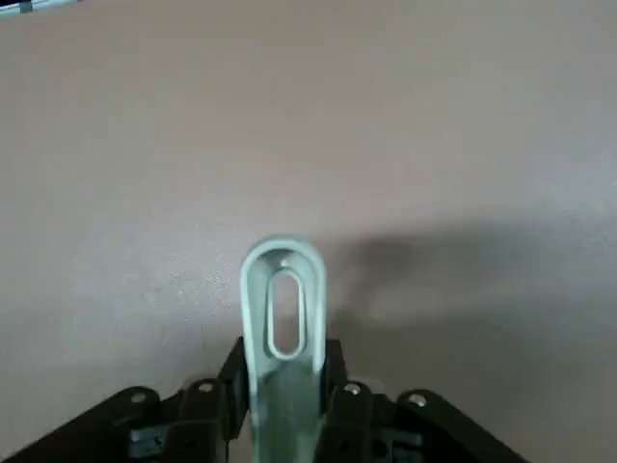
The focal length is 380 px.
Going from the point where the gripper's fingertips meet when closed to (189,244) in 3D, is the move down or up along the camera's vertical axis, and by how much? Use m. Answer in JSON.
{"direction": "up", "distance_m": 0.046}

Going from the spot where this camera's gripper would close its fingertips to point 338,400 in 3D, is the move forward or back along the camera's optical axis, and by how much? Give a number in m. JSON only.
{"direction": "back", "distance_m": 0.054}

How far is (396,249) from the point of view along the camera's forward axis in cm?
22.3

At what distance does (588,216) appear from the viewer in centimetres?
22.0

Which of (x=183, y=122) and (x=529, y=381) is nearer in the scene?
(x=529, y=381)

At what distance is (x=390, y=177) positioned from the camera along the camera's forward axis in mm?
228

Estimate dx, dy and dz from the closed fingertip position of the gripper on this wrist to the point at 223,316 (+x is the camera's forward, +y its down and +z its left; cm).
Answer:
(6.9, -0.3, 4.4)

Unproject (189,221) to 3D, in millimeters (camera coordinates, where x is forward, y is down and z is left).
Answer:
(231, -10, 75)

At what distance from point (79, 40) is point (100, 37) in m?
0.015

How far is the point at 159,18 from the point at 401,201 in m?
0.199

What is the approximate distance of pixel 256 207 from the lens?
230mm

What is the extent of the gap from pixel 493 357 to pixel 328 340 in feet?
0.411

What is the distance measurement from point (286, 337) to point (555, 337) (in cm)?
15.6

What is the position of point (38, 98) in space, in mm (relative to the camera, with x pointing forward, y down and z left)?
(244, -91, 179)

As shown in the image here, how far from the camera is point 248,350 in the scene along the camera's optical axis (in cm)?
13.3

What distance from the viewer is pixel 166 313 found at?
227 mm

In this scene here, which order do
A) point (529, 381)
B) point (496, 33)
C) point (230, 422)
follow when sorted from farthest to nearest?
1. point (496, 33)
2. point (529, 381)
3. point (230, 422)

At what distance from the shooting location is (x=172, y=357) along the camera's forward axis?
0.224 meters

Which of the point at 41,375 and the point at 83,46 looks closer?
the point at 41,375

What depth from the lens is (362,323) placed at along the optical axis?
22.0 cm

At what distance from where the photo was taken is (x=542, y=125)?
226mm

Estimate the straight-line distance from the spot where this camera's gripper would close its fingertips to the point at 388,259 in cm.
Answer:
9.4

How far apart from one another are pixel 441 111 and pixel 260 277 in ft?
0.539

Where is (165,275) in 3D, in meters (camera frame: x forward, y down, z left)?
(0.229, 0.024, 0.089)

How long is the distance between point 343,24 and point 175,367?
0.239 metres

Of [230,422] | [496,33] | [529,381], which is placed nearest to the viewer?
[230,422]
